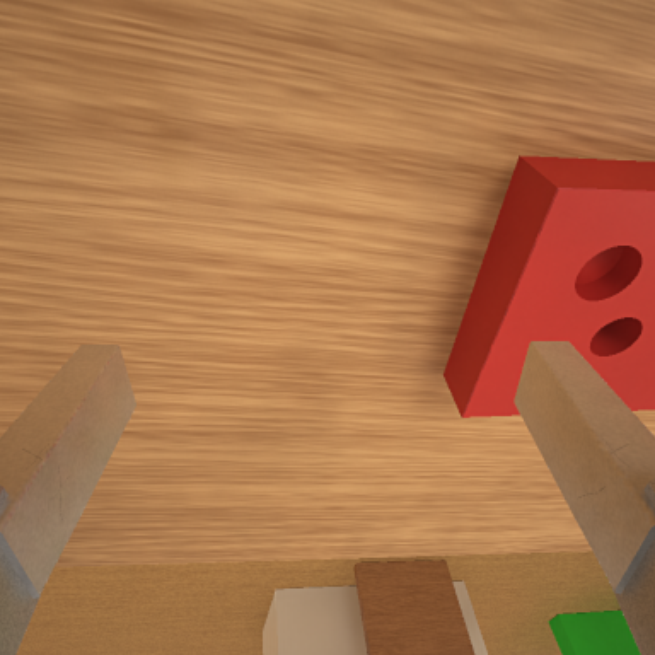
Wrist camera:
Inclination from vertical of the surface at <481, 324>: 0 deg
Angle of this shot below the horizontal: 49 deg
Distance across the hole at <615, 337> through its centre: 2.2 centimetres
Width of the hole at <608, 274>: 2.5 centimetres
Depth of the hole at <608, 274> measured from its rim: 1.2 centimetres
